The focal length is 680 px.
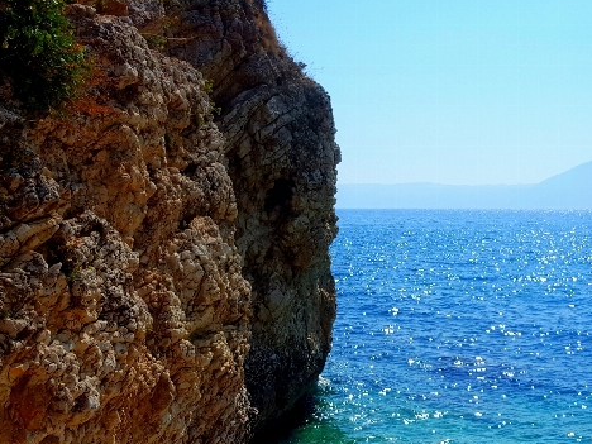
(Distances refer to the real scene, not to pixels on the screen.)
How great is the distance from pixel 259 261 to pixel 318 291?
4.41 m

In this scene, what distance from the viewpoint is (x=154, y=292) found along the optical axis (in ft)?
36.9

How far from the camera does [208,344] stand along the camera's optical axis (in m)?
12.5

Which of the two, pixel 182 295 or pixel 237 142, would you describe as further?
pixel 237 142

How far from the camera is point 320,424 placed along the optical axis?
73.8 ft

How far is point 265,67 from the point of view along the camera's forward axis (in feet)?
64.5

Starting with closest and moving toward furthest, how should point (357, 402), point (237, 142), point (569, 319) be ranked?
point (237, 142) → point (357, 402) → point (569, 319)

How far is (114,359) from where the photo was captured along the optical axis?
975 cm

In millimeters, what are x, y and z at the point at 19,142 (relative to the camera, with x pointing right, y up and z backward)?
(-3429, 1014, -9137)

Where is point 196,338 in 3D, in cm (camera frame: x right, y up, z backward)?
(-172, -207, -1258)

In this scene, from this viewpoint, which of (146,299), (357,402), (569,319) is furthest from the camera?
(569,319)

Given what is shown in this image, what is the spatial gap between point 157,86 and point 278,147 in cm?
825

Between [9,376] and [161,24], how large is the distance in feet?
23.3

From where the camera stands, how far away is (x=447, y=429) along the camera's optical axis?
21.8 metres

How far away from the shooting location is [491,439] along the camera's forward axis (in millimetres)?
20789

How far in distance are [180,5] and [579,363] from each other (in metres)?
23.3

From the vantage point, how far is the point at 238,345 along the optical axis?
1393 centimetres

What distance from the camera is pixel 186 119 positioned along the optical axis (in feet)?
42.0

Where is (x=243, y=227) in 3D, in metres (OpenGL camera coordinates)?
(-1.40, -0.13, -19.24)

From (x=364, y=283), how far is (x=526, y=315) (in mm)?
18264

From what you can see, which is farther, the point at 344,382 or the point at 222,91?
the point at 344,382

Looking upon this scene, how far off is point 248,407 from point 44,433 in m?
7.29

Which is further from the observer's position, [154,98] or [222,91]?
[222,91]
